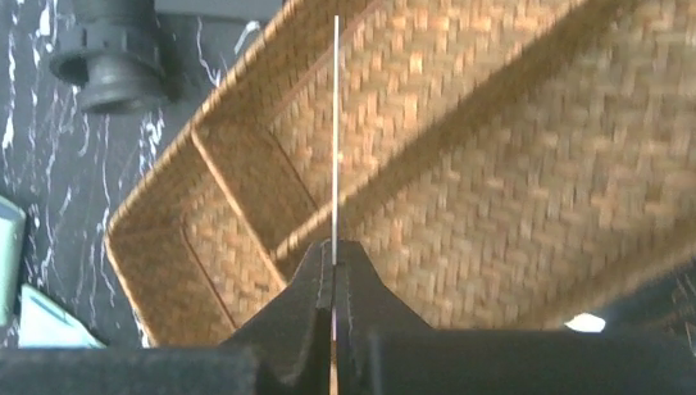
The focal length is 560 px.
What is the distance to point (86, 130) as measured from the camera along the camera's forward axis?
0.422m

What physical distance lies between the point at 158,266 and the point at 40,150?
7.84 inches

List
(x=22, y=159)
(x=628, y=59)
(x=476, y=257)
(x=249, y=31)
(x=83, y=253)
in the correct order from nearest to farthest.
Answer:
(x=628, y=59), (x=476, y=257), (x=249, y=31), (x=83, y=253), (x=22, y=159)

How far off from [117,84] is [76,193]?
0.485 ft

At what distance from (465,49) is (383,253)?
111mm

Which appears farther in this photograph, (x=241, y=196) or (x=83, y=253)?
(x=83, y=253)

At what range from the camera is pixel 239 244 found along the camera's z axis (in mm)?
347

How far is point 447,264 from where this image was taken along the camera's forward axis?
277mm

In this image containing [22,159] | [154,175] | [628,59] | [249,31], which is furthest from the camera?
[22,159]

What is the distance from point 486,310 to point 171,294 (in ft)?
0.613

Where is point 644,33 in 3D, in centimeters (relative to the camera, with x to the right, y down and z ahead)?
(11.9, -6.6, 22.1)

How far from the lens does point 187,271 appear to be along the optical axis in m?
0.359

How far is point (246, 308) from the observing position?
1.143 feet

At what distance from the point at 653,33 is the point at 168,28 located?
0.934ft

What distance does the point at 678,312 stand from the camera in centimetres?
22.4

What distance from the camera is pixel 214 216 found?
356mm

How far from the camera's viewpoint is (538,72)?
0.769 ft

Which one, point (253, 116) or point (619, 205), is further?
point (253, 116)

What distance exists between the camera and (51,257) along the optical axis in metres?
0.465

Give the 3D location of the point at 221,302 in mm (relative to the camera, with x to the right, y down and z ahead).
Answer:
(-81, 66, 357)

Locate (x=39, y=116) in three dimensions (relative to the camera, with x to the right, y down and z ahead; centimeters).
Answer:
(-25.7, -6.8, 45.5)

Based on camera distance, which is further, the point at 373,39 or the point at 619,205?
the point at 373,39

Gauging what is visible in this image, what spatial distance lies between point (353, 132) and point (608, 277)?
0.465ft
